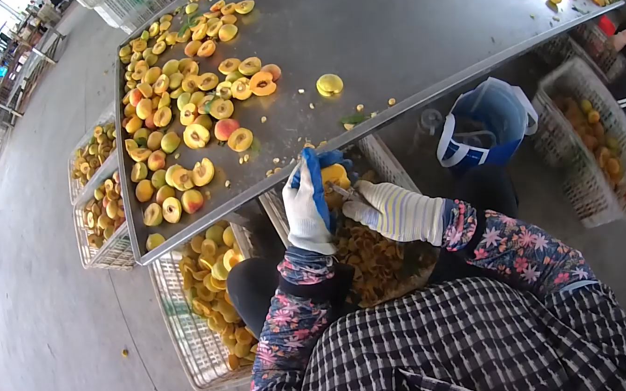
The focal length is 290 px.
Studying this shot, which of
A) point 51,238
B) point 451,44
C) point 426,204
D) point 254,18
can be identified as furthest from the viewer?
point 51,238

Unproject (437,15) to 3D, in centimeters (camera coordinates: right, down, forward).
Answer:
(38.2, -54.5, 68.5)

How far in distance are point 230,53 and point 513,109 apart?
0.919 metres

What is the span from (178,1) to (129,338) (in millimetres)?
1702

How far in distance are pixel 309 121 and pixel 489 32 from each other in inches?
24.28

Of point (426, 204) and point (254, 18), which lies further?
point (254, 18)

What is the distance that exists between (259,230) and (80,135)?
206.7cm

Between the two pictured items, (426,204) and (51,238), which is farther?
(51,238)

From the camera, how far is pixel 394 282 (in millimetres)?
811

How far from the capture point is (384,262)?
81.8 centimetres

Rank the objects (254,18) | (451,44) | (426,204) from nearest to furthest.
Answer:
(426,204) < (451,44) < (254,18)

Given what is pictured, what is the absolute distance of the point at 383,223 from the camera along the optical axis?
359mm

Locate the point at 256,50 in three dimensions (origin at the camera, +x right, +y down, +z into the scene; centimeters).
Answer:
(-17.1, -45.2, 80.0)

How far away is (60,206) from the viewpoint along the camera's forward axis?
1655 mm

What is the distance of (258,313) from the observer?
0.460m

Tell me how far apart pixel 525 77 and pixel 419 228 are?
1.108 m

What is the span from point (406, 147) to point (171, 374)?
1.390 metres

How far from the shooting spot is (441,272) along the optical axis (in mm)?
529

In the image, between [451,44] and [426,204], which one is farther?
[451,44]

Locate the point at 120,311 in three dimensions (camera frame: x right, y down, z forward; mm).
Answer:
(-1007, 600, 1168)

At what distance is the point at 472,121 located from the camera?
84.3 cm

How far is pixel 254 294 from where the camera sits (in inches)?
18.40

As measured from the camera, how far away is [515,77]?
2.852ft
